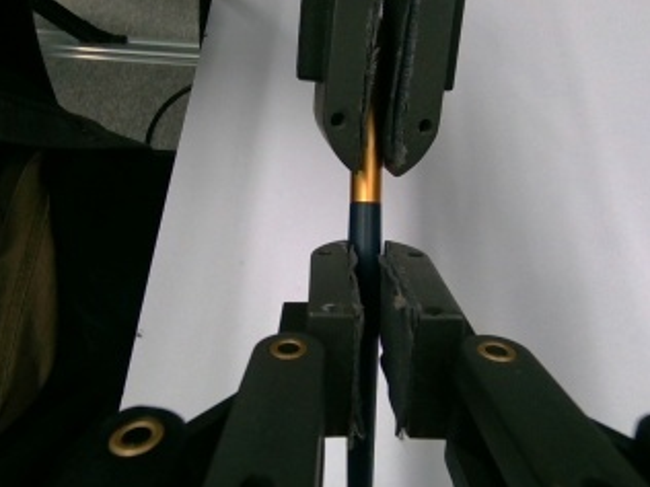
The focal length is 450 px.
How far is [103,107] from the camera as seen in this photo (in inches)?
44.60

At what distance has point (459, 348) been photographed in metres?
0.07

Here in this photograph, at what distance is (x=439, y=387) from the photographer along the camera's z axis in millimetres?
71

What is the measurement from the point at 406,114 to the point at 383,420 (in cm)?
14.3

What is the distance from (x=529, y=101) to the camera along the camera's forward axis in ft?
0.93

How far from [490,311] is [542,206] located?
0.07 metres

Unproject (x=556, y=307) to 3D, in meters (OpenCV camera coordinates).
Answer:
(0.113, 0.031, 0.219)

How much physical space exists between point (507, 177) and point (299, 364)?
0.742ft

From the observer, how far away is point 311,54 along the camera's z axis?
9.4 cm

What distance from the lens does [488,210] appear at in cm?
24.4

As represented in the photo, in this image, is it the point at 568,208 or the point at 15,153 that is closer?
the point at 568,208

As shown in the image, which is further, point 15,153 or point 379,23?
point 15,153

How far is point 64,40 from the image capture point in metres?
1.23

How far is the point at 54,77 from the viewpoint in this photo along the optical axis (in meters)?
1.17

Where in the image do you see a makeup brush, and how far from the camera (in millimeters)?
(365, 204), 90 millimeters

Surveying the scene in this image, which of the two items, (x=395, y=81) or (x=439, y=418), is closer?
(x=439, y=418)

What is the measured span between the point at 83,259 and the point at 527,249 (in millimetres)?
299

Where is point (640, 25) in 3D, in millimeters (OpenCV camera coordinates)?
(226, -156, 320)
